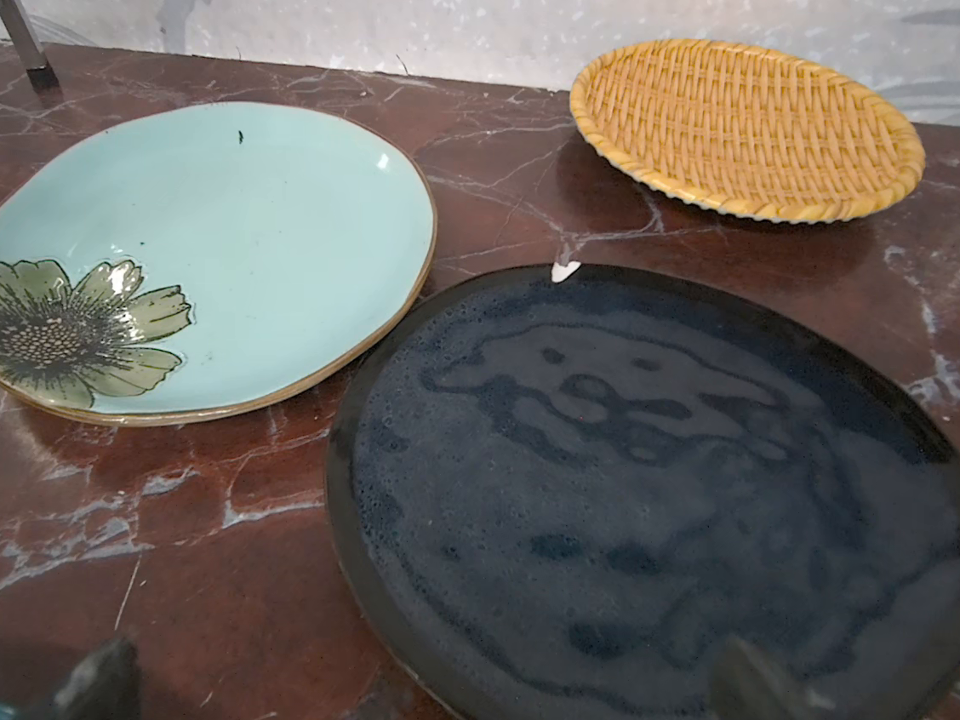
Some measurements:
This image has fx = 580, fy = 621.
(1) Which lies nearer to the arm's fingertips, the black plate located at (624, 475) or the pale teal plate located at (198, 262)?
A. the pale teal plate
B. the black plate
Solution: B
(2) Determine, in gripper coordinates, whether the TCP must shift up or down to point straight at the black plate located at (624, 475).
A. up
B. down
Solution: B
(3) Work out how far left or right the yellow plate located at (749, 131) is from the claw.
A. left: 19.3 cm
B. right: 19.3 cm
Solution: B
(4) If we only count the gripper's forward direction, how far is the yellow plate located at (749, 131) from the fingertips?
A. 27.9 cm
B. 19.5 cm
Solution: A
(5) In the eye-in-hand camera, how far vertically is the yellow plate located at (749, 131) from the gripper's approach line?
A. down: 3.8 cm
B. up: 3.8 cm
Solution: B
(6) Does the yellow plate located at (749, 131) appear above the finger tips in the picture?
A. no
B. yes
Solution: B
